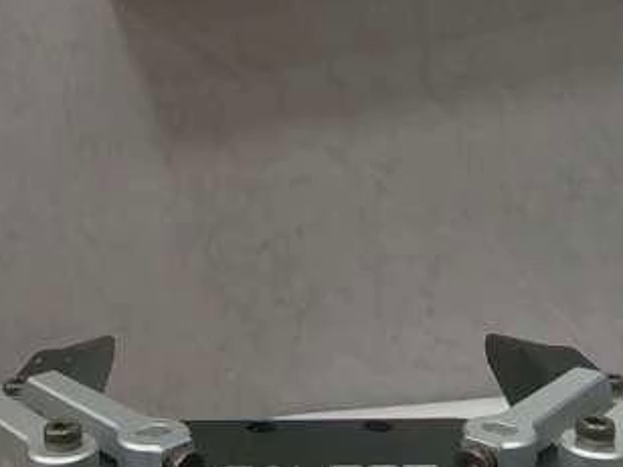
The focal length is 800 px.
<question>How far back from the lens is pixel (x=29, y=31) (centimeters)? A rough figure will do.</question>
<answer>Close to 63 centimeters.</answer>
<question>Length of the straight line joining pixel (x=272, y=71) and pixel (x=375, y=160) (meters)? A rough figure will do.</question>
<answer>Around 0.11 meters.</answer>
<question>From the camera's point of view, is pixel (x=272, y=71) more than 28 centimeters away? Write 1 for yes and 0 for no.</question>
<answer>1</answer>
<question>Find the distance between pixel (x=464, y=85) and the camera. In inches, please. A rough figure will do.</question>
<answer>Maybe 24 inches.</answer>
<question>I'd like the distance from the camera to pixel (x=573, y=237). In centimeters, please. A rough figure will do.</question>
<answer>Roughly 63 centimeters from the viewpoint.</answer>
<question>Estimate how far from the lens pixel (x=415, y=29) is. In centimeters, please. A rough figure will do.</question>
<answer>About 60 centimeters from the camera.</answer>
